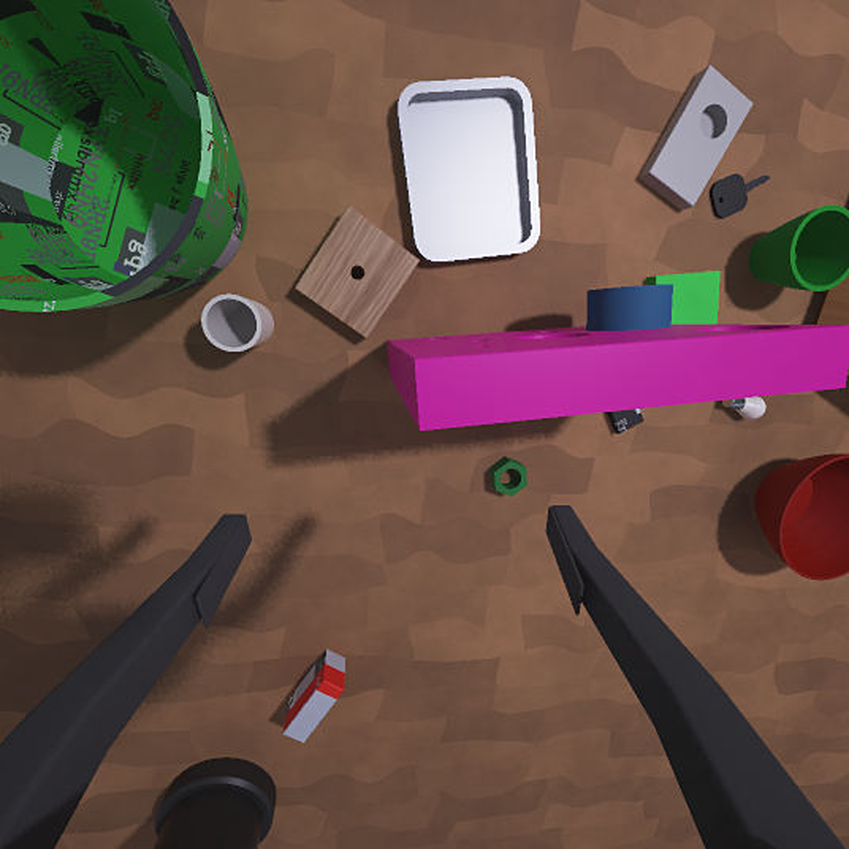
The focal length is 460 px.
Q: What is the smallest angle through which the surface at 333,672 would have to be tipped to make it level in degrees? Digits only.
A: 90
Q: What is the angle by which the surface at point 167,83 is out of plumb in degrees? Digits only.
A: 8
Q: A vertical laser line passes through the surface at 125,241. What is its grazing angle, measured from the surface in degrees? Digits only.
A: 90
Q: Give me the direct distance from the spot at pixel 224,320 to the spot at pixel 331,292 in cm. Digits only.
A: 7.0
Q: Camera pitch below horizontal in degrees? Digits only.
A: 75
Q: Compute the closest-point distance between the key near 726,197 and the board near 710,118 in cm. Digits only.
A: 1.1
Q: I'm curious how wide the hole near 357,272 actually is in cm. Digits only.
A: 0.9
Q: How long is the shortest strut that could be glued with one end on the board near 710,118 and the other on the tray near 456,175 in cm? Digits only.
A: 8.3
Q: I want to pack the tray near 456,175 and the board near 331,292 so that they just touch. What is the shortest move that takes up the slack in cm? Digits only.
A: 0.4
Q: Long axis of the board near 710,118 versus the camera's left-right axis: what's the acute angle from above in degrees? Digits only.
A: 62
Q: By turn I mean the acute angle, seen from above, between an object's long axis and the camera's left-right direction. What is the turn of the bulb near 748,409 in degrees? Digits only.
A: 17
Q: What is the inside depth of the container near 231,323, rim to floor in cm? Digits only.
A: 4.5
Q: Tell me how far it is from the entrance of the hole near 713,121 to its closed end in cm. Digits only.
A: 1.0
